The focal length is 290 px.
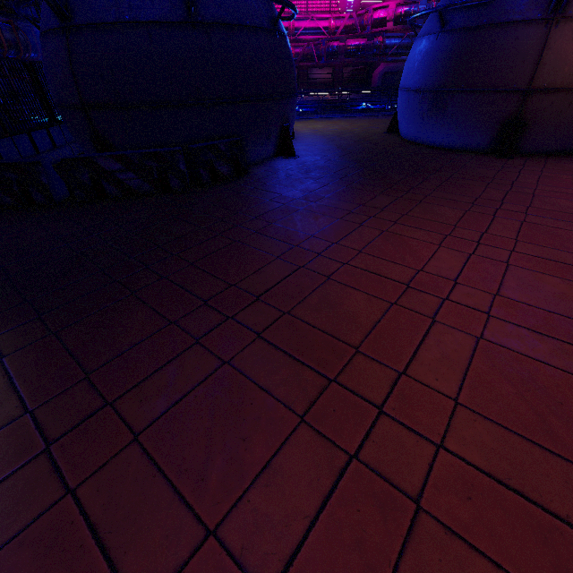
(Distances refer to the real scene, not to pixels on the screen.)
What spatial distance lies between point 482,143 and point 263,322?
1034 centimetres

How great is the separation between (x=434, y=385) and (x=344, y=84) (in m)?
50.0

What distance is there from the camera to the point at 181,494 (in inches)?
72.2

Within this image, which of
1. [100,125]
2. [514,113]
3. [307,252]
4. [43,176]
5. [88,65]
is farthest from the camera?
[514,113]

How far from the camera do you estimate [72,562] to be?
1.58 m

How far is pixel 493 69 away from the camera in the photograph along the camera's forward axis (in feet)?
26.8

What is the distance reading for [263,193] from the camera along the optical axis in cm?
661

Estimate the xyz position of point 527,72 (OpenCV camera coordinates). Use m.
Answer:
(6.60, -5.86, 7.83)

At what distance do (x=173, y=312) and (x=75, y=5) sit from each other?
7.99m

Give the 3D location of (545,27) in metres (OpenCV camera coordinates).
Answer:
(6.71, -6.71, 7.42)

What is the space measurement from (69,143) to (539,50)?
15104mm

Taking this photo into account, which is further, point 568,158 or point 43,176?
point 568,158

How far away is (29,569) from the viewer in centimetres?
157

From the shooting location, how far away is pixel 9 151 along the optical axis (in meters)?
8.05

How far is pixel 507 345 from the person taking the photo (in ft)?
9.07

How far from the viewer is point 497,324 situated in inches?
118

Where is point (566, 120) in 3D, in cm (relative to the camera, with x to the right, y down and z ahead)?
(800, -475, 820)

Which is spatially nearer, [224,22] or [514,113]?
[224,22]

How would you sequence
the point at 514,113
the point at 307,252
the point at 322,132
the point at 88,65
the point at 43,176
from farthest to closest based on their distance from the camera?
the point at 322,132 > the point at 514,113 > the point at 88,65 > the point at 43,176 > the point at 307,252

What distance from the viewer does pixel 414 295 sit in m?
3.43

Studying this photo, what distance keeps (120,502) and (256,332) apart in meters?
1.65

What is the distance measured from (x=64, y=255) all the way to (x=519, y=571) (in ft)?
19.3

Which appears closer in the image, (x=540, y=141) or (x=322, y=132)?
(x=540, y=141)
